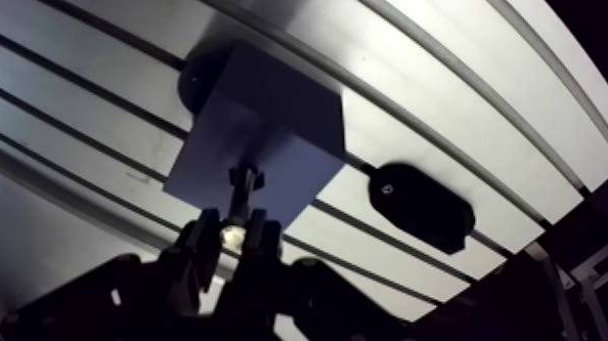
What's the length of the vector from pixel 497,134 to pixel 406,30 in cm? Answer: 10.4
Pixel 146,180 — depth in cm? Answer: 30.3
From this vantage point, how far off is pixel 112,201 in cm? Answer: 32.1
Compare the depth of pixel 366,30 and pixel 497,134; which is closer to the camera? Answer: pixel 366,30
